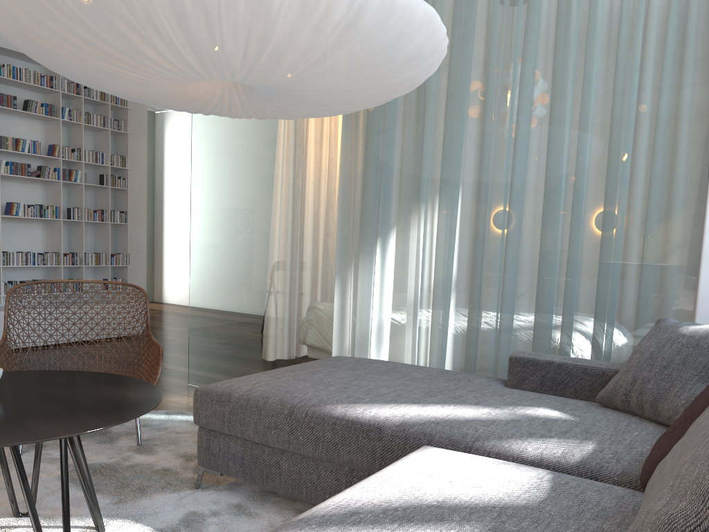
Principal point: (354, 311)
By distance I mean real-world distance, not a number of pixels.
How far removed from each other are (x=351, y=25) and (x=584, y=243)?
1478mm

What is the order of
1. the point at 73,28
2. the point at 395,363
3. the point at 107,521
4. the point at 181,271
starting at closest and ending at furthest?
the point at 73,28
the point at 107,521
the point at 395,363
the point at 181,271

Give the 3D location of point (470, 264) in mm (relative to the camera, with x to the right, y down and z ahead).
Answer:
(547, -222, 2889)

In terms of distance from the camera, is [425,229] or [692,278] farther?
[425,229]

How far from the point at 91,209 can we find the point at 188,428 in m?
3.26

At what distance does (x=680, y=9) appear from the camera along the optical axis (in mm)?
2351

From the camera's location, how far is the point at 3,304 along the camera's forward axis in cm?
515

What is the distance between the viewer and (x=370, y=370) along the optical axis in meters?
2.56

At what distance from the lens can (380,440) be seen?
6.15 ft

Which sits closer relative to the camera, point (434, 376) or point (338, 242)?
point (434, 376)

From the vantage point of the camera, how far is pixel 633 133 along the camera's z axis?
8.10ft

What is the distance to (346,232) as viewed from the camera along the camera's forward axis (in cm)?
326

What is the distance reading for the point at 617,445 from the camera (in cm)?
170

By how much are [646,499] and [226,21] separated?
1.40 metres

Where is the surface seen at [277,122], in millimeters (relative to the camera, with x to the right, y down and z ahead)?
(-438, -1071, 3470)

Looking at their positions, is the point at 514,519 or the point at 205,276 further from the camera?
the point at 205,276

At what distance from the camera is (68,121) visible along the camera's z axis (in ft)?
17.2

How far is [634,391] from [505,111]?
1.40 m

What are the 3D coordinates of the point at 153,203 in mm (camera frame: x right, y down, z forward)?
(-2960, -1600, 9009)

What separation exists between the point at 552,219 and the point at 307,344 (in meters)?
1.49

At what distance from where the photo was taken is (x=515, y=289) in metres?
2.78

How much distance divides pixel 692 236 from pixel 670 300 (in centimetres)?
26

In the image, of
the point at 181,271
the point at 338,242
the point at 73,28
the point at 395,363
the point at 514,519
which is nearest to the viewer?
the point at 514,519
